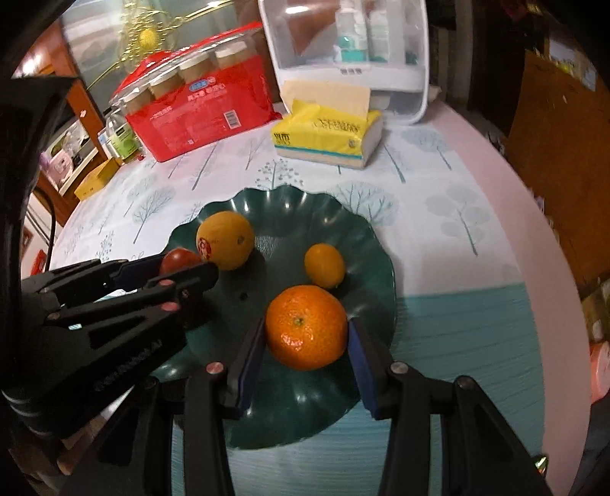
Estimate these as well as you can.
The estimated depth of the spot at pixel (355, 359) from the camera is 0.09 meters.
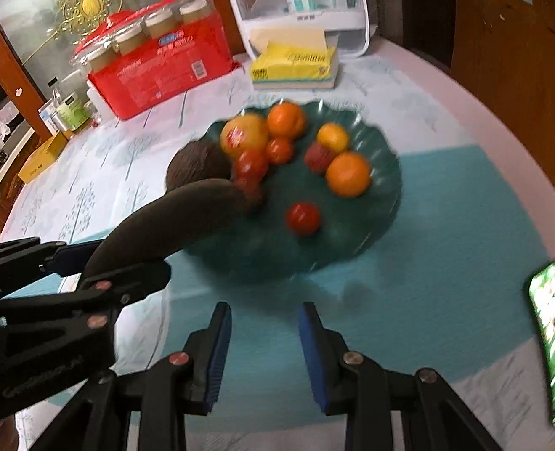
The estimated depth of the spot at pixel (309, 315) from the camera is 0.10 meters.
